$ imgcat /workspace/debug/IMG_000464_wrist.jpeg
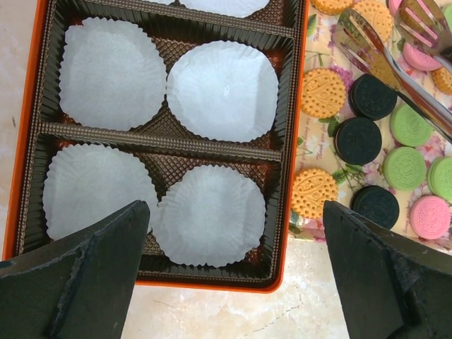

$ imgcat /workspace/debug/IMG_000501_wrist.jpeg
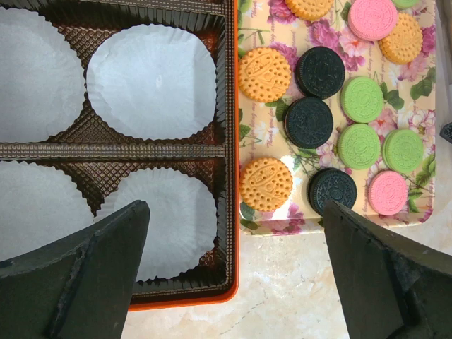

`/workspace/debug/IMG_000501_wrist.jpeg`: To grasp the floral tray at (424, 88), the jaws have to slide right.
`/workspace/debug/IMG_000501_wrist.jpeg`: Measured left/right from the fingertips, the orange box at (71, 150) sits 109 mm left.
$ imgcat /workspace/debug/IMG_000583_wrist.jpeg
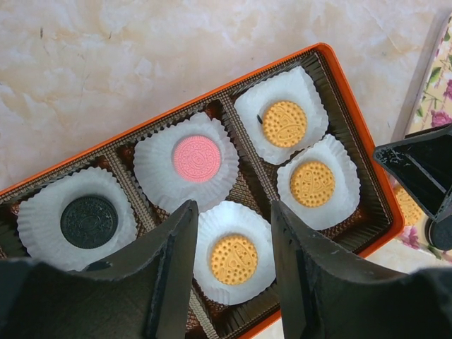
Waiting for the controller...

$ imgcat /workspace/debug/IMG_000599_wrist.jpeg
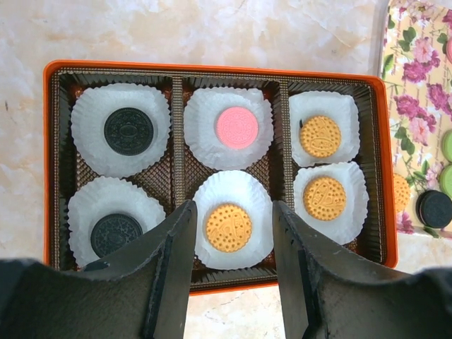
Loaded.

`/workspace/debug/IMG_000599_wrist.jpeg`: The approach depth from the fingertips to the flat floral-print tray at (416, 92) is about 245 mm.
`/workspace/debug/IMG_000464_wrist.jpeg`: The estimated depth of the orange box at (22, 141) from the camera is 214 mm.
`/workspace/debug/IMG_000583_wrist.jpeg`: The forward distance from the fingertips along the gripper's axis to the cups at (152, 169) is 91 mm.
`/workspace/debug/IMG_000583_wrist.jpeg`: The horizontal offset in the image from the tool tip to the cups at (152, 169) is 72 mm left.
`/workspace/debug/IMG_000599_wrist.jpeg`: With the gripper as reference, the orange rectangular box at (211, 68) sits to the left.
